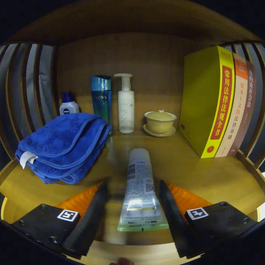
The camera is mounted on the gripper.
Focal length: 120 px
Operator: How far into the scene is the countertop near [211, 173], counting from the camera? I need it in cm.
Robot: 18.0 centimeters
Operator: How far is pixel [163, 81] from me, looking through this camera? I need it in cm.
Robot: 30.6 centimeters
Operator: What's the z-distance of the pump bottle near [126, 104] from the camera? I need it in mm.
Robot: 306 millimeters
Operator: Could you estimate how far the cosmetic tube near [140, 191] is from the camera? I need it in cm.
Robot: 12.7 centimeters
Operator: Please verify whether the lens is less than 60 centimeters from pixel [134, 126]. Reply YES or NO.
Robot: YES
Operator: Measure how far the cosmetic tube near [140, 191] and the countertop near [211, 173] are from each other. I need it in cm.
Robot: 15.0 centimeters
